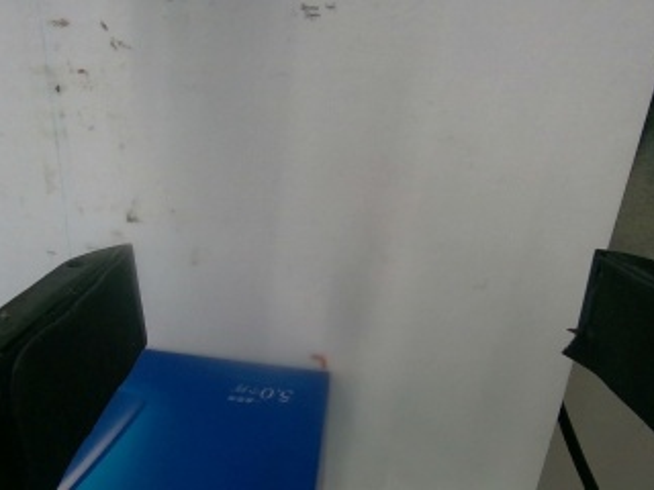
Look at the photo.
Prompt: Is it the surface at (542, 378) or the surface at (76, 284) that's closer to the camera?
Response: The surface at (76, 284).

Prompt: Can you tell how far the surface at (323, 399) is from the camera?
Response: 245 millimetres.

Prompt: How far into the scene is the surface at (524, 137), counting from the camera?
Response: 220 millimetres.

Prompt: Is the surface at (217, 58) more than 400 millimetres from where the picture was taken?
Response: No.

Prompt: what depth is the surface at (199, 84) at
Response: 222 millimetres.

